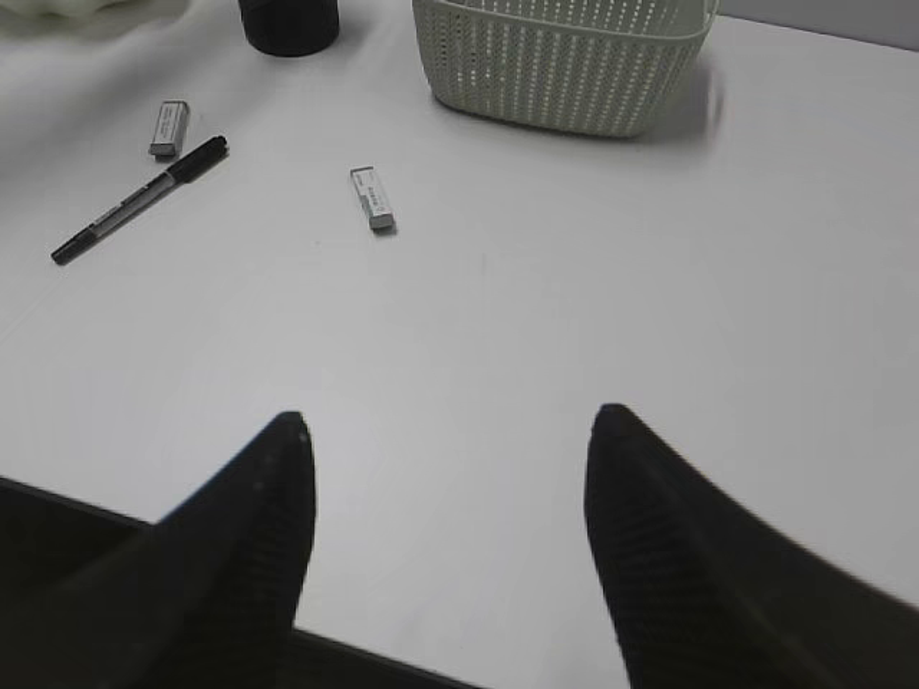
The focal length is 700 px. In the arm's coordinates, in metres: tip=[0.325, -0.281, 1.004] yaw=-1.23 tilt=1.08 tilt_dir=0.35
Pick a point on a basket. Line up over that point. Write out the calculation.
Basket: pixel (595, 68)
Spot straight below the gripper: below the picture
Error right in the picture ≈ 0.096 m
Error up in the picture ≈ 0.360 m
Picture right, in the arm's axes = (cos(yaw), sin(yaw)) = (cos(-1.23), sin(-1.23)) = (0.334, -0.942)
Picture up, in the arm's axes = (-sin(yaw), cos(yaw)) = (0.942, 0.334)
Move = error right × picture right + error up × picture up = 0.096 × (0.334, -0.942) + 0.360 × (0.942, 0.334) = (0.371, 0.030) m
Goal = tip + move = (0.325, -0.281) + (0.371, 0.030) = (0.696, -0.251) m
Distance to move = √(0.371² + 0.030²) = 0.372 m
Lined up before moving (within 0.02 m)? 0.372 ≥ 0.02, so no
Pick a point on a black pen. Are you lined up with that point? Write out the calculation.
Black pen: pixel (203, 158)
Spot straight below the gripper: below the picture
Error right in the picture ≈ -0.167 m
Error up in the picture ≈ 0.327 m
Picture right, in the arm's axes = (cos(yaw), sin(yaw)) = (cos(-1.23), sin(-1.23)) = (0.334, -0.942)
Picture up, in the arm's axes = (-sin(yaw), cos(yaw)) = (0.942, 0.334)
Move = error right × picture right + error up × picture up = -0.167 × (0.334, -0.942) + 0.327 × (0.942, 0.334) = (0.252, 0.267) m
Goal = tip + move = (0.325, -0.281) + (0.252, 0.267) = (0.577, -0.014) m
Distance to move = √(0.252² + 0.267²) = 0.367 m
Lined up (within 0.02 m)? 0.367 ≥ 0.02, so no
